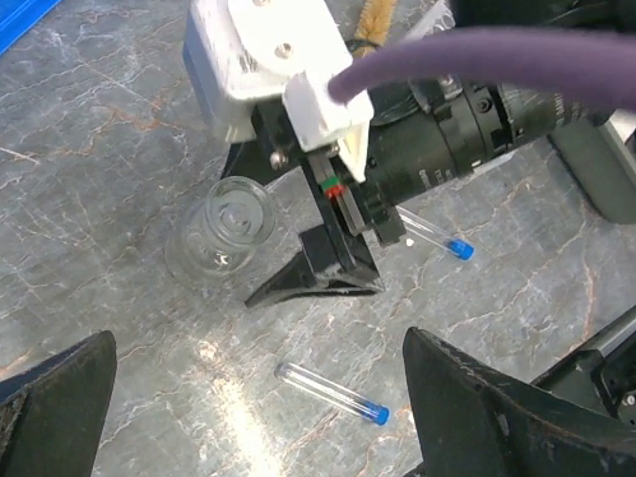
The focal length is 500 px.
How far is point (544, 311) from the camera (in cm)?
44.2
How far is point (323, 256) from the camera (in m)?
0.20
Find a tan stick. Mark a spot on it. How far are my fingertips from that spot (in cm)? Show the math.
Where the fingertips would meet: pixel (259, 341), depth ~ 14.9 cm
Tan stick: pixel (384, 1), depth ~ 41.4 cm
Forward = object depth - fingertip depth = 41.4 - 14.9 = 26.5 cm
Right of the fingertips ~ 10.2 cm
Down from the fingertips ~ -25.0 cm
Distance = sqrt(forward**2 + right**2 + down**2) = sqrt(26.5**2 + 10.2**2 + (-25.0)**2) = 37.8 cm
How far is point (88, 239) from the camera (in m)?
0.31
